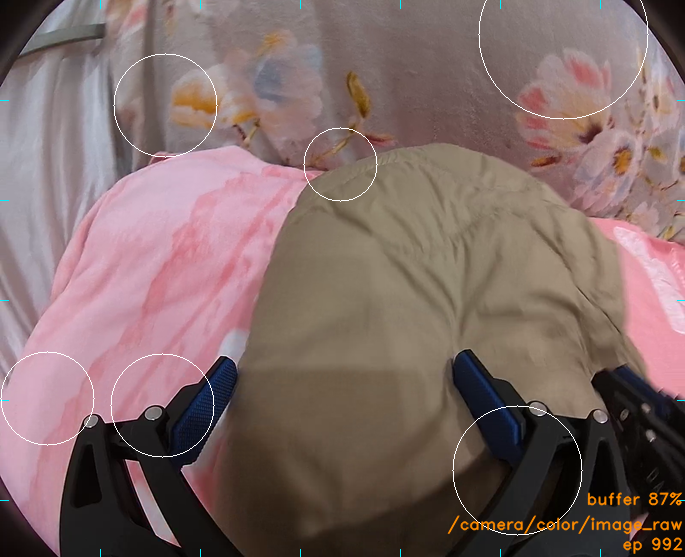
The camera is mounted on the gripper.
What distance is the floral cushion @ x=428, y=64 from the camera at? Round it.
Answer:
24 centimeters or so.
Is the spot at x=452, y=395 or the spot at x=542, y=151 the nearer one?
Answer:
The spot at x=452, y=395 sits closer.
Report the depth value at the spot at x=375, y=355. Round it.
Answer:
It's roughly 10 centimeters from the lens.
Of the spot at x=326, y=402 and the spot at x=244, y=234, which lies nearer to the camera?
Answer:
The spot at x=326, y=402 is nearer the lens.
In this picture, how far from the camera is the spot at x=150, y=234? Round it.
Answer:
About 25 centimeters from the camera.
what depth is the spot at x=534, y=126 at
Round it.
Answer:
Roughly 24 centimeters.
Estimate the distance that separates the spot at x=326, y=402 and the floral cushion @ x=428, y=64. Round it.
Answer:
About 36 centimeters, straight-line.
